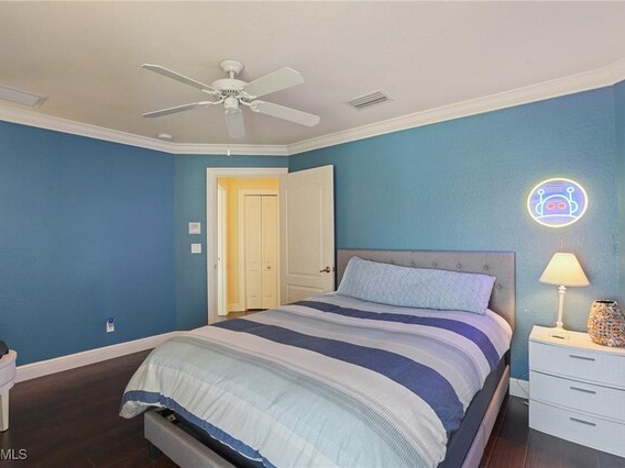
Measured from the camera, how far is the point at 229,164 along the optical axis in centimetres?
424

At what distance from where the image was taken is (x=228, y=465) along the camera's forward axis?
1.42m

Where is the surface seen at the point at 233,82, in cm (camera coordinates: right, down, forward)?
(-49, -93, 198)

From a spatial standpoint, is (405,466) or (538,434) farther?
(538,434)

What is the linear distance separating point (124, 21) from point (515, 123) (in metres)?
2.89

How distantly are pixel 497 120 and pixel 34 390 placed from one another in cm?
463

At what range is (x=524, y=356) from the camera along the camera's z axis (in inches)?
107

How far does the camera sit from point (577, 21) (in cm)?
184

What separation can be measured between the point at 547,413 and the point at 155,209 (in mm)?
4188

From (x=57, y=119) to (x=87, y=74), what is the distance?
1238 millimetres

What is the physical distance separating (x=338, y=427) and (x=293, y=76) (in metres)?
1.63

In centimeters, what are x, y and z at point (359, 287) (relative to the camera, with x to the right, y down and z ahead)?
(44, 51, 312)

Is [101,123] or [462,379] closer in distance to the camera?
[462,379]

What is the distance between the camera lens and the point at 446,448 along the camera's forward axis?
1.31 m

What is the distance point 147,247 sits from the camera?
3880 mm

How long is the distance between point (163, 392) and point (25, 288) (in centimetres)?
228

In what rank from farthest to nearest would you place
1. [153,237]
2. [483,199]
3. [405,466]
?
[153,237]
[483,199]
[405,466]

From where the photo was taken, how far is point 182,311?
4.14 m

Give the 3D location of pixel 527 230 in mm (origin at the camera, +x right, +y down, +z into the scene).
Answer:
(1740, -31, 2687)

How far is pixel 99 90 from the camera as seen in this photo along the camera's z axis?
252 cm

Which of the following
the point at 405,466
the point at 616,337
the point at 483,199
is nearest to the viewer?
the point at 405,466

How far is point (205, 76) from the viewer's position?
232 centimetres
